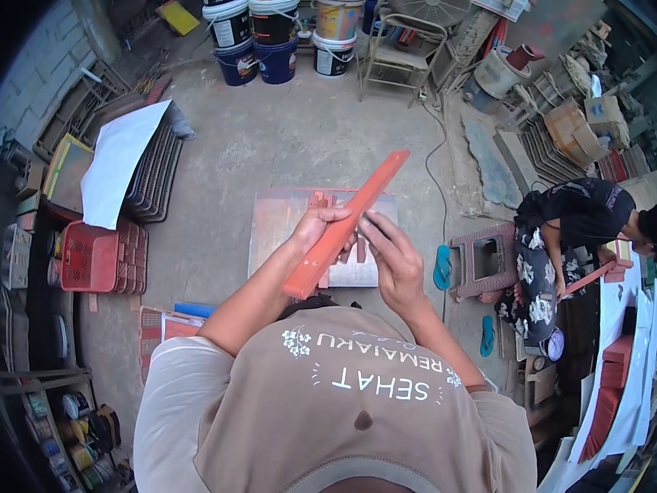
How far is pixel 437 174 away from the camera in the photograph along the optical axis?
1.453 m

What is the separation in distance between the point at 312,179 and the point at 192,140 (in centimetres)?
90.8

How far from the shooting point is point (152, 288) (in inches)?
46.58

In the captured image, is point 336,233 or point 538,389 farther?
point 538,389

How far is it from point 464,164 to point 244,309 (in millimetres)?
1669

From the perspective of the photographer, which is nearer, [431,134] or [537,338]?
[537,338]

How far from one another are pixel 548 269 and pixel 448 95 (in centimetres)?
150.4

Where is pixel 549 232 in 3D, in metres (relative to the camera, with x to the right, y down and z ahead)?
(0.806, -0.059, 0.660)

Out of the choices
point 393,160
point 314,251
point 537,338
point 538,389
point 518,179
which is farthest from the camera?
point 518,179

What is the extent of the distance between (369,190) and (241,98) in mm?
1644

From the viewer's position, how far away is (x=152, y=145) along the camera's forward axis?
3.398 ft

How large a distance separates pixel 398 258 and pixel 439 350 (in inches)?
6.05

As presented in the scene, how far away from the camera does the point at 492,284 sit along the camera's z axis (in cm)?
100.0

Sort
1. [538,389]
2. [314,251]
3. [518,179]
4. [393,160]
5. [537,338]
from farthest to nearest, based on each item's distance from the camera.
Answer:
1. [518,179]
2. [538,389]
3. [537,338]
4. [393,160]
5. [314,251]

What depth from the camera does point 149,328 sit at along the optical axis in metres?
0.790

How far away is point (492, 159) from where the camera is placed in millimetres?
1448

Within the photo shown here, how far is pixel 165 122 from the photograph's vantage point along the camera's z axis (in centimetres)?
111.9

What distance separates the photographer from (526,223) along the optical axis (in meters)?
0.757

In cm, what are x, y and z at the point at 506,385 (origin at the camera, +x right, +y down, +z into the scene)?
(119.9, 96.0, 121.3)

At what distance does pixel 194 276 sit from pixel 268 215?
0.644m

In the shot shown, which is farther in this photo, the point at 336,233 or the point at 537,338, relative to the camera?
the point at 537,338

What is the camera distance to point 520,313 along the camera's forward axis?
76.7 cm

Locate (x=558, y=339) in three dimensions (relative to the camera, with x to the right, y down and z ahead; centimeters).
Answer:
(130.3, 53.8, 91.6)
